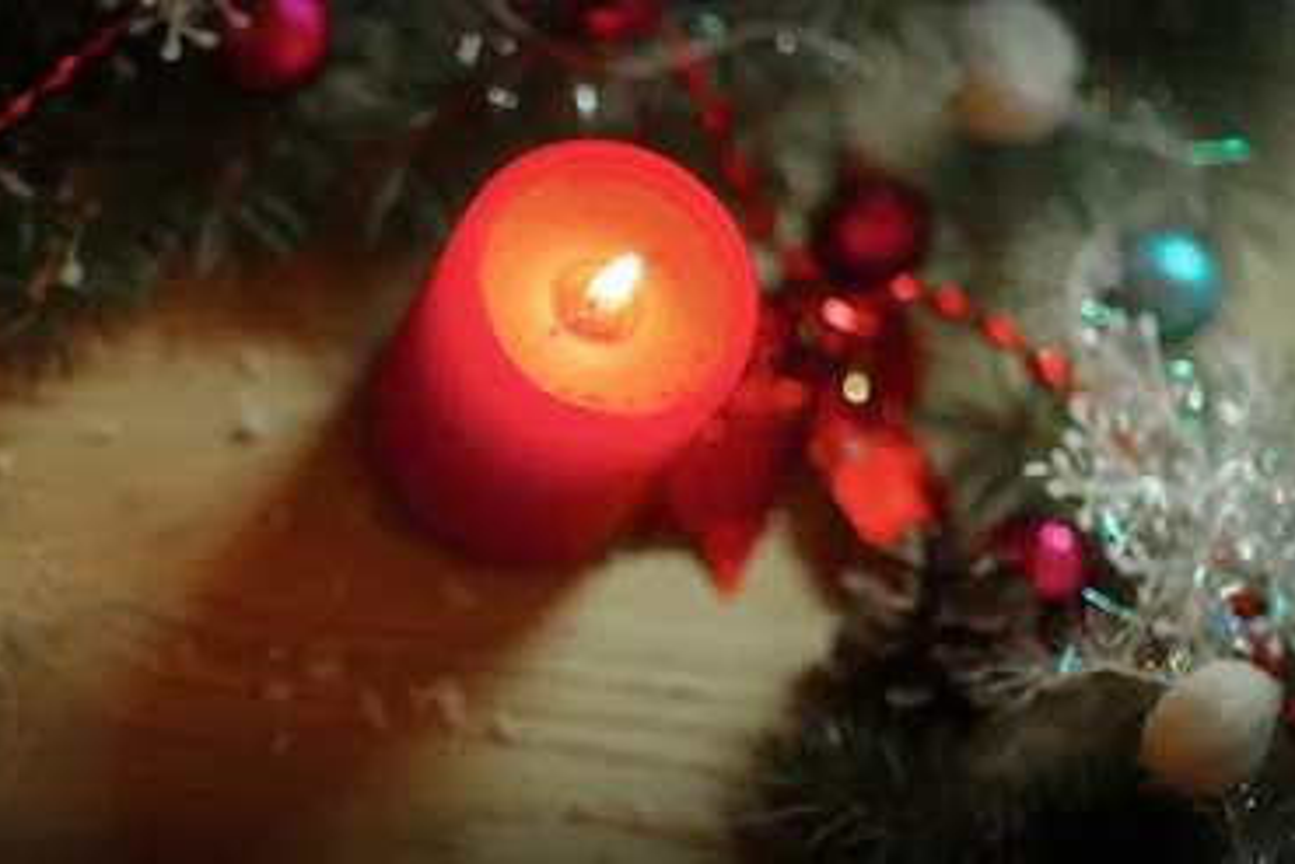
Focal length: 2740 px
**Question:** Tell me if the red candle would slide into a 0.16 m opening without touching the sides. (Y/N)
**Answer:** Y

**Question:** Tell me if the red ornament ball @ (869, 232) would slide into a 0.02 m opening without touching the sides. (Y/N)
**Answer:** N

**Question:** Tell me if the pine cone would slide into a 0.071 m opening without touching the sides. (Y/N)
**Answer:** Y

**Question:** Need the red candle's length.
**Answer:** 0.097 m

**Question:** What's the camera's distance to the red ornament ball @ (869, 232)?
**Answer:** 0.670 m

